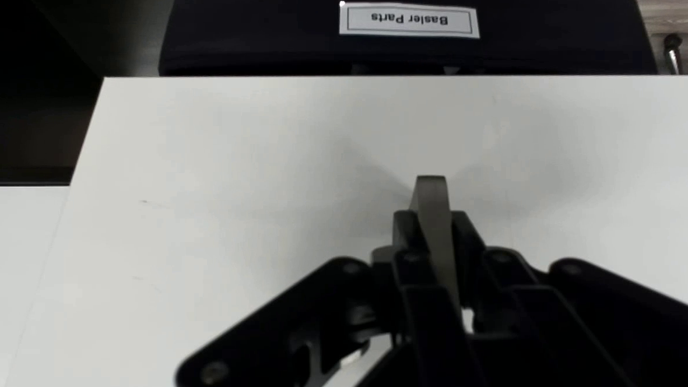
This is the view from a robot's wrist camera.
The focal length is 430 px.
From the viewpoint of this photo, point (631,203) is 0.191m away.
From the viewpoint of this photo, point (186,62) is 0.271m away.
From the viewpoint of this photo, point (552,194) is 0.195m away.
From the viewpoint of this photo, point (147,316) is 0.182m away.
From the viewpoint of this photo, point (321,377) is 0.109m away.
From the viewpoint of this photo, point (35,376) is 0.175m away.
